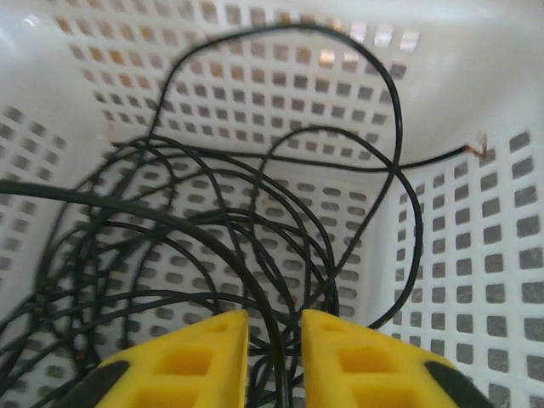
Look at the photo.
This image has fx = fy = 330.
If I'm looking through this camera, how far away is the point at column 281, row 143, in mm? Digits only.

180

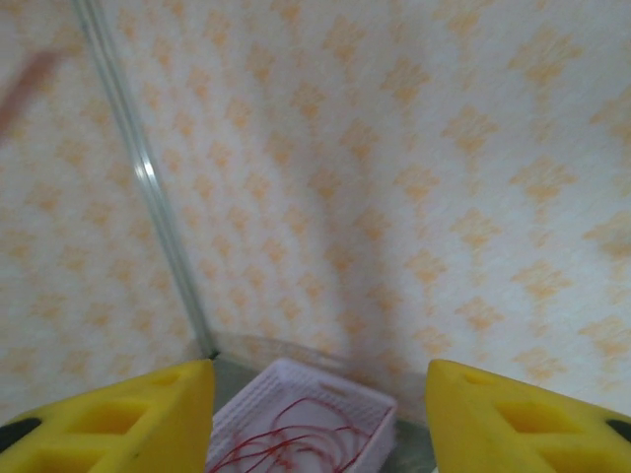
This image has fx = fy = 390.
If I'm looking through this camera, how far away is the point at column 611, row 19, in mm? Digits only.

327

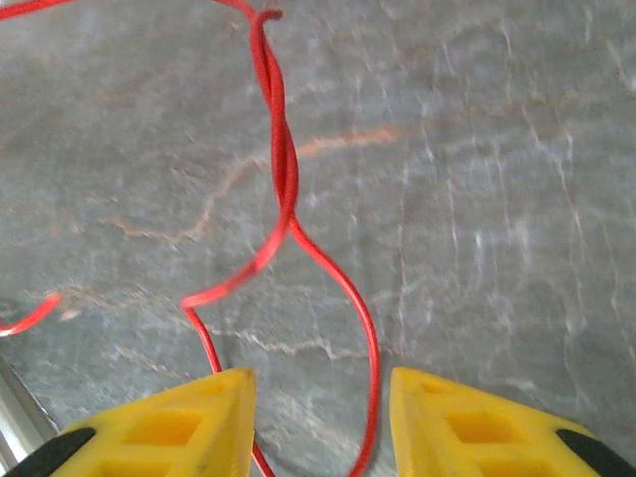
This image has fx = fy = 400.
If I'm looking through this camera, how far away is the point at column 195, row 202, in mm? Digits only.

203

